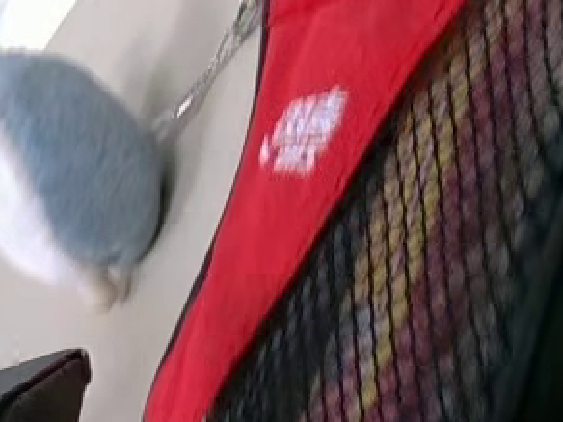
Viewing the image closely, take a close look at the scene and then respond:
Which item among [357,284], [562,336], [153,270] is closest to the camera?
[562,336]

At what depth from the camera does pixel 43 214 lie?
261 millimetres

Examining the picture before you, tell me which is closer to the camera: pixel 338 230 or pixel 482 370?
pixel 482 370

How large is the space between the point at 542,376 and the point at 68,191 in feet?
0.70

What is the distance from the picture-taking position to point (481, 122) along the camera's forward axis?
0.10m

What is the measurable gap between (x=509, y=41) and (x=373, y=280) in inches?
1.40

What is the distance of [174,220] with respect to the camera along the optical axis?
29.3 cm

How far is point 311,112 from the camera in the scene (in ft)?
0.46

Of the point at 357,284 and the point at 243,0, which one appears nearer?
the point at 357,284

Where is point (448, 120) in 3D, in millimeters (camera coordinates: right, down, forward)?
(22, -12, 105)

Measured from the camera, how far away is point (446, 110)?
105mm

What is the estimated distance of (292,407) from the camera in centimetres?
11.5

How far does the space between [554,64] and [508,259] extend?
2.2cm

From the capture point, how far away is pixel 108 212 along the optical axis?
27.6 centimetres

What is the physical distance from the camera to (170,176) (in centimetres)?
30.8

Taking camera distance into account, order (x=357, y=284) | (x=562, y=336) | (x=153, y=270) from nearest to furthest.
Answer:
(x=562, y=336) → (x=357, y=284) → (x=153, y=270)

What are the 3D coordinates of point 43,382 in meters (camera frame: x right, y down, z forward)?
(-0.027, 0.020, 0.085)

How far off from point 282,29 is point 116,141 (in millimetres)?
127

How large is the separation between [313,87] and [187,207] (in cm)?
15.3

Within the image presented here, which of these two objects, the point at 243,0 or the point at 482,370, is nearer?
the point at 482,370

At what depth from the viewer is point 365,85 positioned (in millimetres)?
126

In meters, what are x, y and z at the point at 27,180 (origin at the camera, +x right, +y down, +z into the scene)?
(-0.086, -0.010, 0.256)

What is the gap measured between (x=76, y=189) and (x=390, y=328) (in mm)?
190
